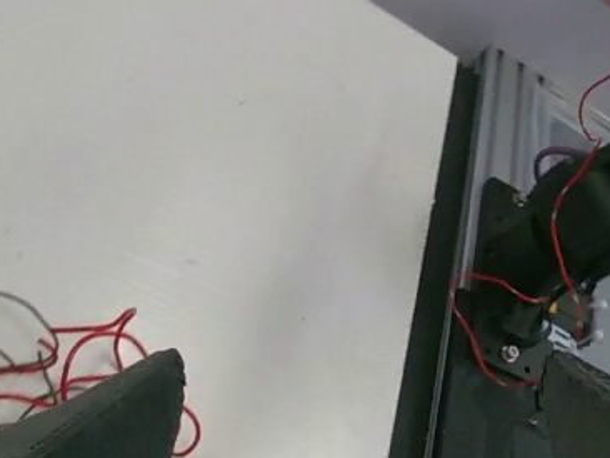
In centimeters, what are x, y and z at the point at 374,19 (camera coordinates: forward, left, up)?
(67.3, -7.1, 20.9)

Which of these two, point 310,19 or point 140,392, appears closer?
point 140,392

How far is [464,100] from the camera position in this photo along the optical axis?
678 millimetres

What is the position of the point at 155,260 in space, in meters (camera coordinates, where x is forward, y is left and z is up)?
(0.431, 0.095, -0.021)

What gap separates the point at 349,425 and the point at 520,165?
1.166ft

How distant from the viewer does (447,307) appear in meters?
0.518

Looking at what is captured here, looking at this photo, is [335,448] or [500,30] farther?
[500,30]

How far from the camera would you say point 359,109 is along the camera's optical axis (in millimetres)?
593

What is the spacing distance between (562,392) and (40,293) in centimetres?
33.4

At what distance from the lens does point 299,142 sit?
0.540m

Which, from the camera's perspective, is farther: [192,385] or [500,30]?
[500,30]

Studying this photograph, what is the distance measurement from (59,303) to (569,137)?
56.9cm

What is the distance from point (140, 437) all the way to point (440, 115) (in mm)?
566

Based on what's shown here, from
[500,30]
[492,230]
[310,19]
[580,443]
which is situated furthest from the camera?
[500,30]

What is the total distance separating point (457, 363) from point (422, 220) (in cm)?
13.1

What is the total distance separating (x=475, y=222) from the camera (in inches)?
22.66

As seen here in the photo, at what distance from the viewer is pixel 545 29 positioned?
2.358ft

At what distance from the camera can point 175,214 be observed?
45.6cm

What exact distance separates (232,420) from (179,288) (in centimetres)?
9.1

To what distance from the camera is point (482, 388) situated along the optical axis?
1.588 ft

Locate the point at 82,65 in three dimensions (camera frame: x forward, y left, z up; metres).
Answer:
(0.487, 0.155, 0.114)

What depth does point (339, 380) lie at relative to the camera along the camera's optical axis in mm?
441

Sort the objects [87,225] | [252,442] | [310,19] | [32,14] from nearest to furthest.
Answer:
[252,442] < [87,225] < [32,14] < [310,19]
